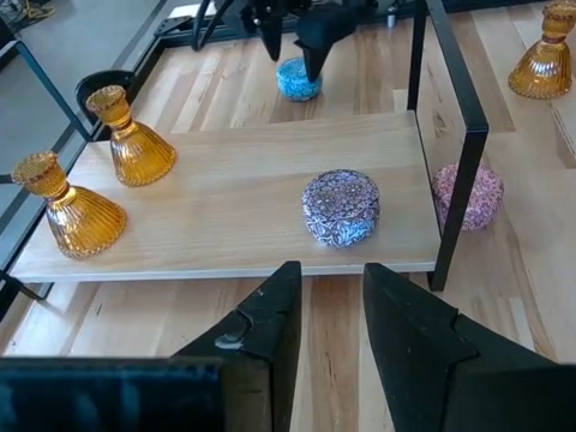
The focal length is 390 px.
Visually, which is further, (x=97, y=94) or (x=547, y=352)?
(x=97, y=94)

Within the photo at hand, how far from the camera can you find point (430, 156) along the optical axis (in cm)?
44.0

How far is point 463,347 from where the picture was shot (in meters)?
0.061

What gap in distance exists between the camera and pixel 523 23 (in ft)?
1.927

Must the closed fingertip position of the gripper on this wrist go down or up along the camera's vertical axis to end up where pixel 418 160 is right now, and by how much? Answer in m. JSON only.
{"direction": "up", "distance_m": 0.074}

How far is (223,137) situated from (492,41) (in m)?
0.434

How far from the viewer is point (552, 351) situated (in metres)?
0.285

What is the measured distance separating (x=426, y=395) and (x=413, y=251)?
0.845ft

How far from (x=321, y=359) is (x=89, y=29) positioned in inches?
140.25

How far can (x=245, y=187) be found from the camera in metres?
0.392

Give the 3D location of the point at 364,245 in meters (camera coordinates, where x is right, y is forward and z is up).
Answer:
(0.064, 0.324, -0.025)

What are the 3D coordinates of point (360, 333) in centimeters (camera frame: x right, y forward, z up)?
(6.1, 32.4, -9.8)

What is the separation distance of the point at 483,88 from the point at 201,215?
1.314ft

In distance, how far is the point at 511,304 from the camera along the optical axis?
31.5cm

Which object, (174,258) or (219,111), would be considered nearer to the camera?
(174,258)

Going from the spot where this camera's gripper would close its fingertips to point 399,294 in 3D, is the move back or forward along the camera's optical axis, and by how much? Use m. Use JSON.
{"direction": "back", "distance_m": 0.026}

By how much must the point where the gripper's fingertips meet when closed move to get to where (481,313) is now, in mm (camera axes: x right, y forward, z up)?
(147, 206, -61)

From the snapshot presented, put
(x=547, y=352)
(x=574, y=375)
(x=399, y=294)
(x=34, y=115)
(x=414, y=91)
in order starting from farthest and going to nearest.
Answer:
(x=34, y=115) > (x=414, y=91) > (x=547, y=352) > (x=399, y=294) > (x=574, y=375)

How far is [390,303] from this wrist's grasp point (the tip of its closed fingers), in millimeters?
29

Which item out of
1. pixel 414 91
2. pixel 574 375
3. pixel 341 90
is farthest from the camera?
pixel 341 90

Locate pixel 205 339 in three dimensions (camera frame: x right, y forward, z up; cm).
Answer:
(-1.4, 6.6, -2.1)

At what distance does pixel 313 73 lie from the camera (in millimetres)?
495

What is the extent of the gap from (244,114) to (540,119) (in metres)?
0.377

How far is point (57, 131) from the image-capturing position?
2.160 metres

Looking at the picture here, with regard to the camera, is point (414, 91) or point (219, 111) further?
point (219, 111)

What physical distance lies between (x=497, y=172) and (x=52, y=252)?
1.518ft

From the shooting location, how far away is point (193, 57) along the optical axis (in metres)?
0.701
